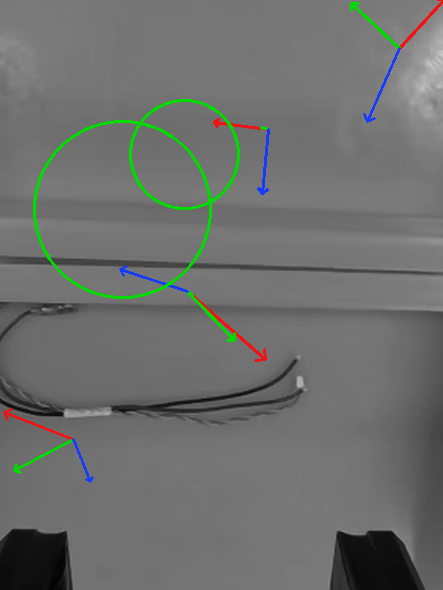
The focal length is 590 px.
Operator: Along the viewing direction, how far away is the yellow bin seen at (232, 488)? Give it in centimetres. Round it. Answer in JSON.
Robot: {"value_cm": 32}
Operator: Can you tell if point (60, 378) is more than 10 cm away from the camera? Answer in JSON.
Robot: {"value": true}
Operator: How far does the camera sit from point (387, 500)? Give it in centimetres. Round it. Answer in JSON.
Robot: {"value_cm": 33}
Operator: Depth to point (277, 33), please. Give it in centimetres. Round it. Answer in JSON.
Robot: {"value_cm": 28}
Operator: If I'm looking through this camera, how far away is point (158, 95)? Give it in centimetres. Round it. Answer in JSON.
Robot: {"value_cm": 28}
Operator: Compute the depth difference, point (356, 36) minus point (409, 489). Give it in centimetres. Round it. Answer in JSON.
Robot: {"value_cm": -5}
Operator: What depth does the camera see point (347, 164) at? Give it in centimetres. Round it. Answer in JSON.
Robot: {"value_cm": 29}
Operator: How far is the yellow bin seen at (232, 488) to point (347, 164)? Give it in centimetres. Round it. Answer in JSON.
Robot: {"value_cm": 18}
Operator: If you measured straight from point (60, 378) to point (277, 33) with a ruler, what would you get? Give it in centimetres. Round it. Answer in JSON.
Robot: {"value_cm": 20}
